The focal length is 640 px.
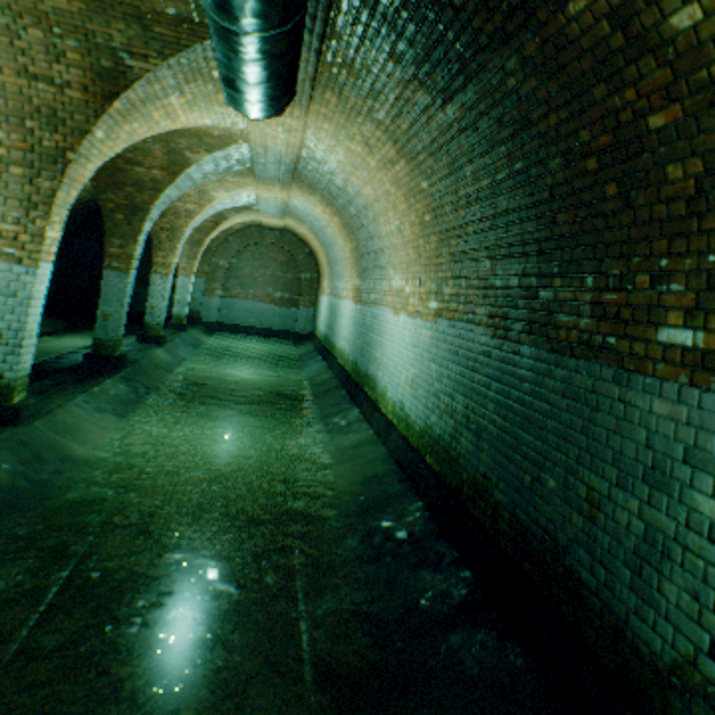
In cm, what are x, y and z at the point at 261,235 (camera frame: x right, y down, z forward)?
(-385, -532, 2736)

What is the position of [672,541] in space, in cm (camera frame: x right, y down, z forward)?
(152, 87, 297)

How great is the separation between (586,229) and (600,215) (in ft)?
0.67

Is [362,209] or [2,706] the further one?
[362,209]

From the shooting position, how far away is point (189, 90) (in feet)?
25.5

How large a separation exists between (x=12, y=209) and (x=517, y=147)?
5930 millimetres

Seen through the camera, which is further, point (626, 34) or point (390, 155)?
point (390, 155)

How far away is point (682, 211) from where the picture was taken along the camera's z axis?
2.90m

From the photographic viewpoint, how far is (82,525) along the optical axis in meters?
6.32

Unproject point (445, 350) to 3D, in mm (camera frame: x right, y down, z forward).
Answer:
(1046, -112, 7192)

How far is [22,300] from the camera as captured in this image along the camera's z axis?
7934 mm

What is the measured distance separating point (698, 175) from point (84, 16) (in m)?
5.98

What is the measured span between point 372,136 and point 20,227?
13.6 ft

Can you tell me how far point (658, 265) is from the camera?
124 inches

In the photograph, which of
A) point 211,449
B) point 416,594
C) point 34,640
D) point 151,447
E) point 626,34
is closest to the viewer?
point 626,34

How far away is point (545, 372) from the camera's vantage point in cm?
452

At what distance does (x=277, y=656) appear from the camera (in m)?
4.72

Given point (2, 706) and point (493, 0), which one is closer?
point (493, 0)

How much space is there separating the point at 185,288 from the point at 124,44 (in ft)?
54.2

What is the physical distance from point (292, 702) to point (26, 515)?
10.8ft

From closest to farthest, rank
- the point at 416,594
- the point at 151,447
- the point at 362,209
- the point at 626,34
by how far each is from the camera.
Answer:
the point at 626,34
the point at 416,594
the point at 151,447
the point at 362,209

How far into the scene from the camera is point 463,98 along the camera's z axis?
5.01 metres

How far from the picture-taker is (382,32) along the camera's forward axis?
5.13 metres
